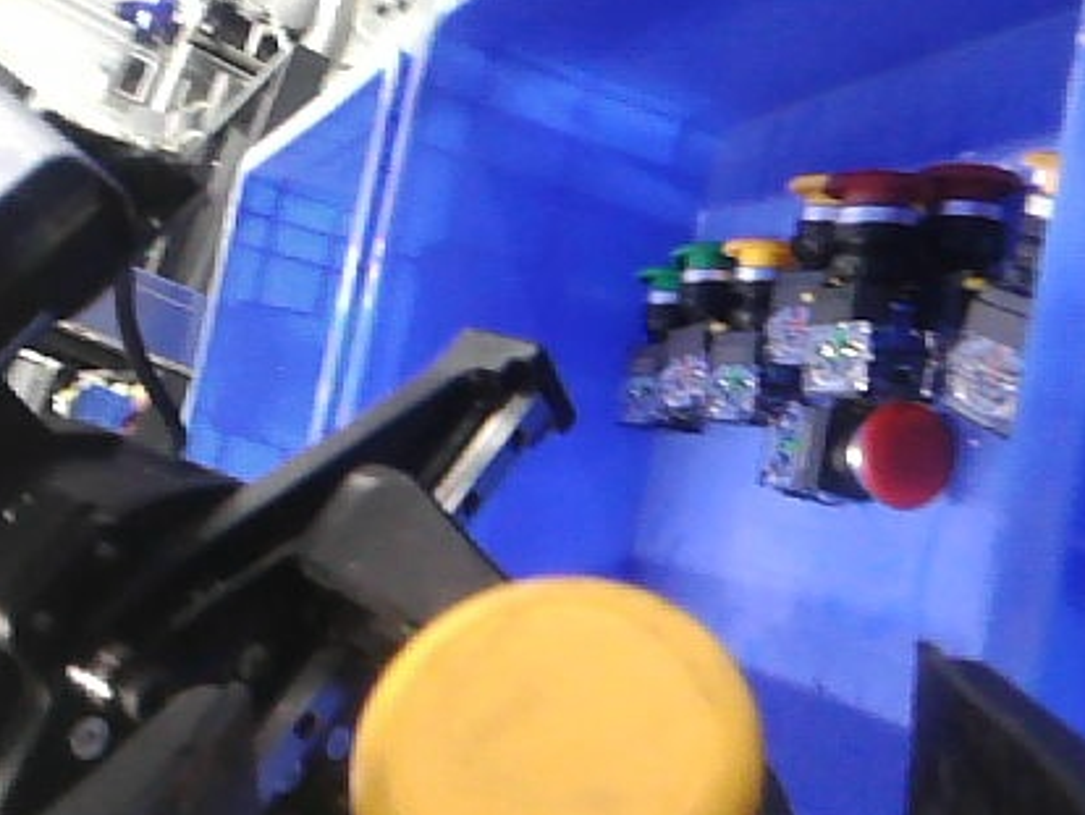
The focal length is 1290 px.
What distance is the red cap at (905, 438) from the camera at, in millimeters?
454 mm

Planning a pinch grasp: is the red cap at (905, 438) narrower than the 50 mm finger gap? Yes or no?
yes

